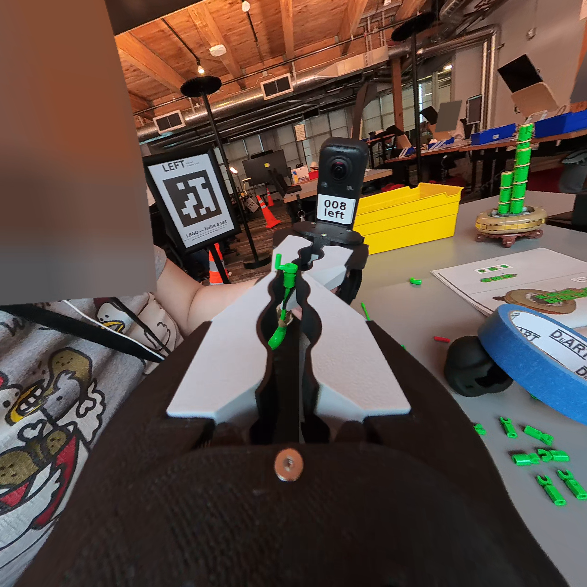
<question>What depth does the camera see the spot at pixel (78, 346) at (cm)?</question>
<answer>23.3 cm from the camera.</answer>
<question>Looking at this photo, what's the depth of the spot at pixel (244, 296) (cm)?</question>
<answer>Depth: 11.0 cm.</answer>
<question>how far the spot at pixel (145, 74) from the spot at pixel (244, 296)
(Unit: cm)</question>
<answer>683.0 cm</answer>
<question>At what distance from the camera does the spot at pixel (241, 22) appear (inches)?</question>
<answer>Maybe 160.9 in.</answer>
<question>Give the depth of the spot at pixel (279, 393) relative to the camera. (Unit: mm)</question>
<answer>247 mm.</answer>
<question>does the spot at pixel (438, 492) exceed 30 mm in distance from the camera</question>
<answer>yes</answer>
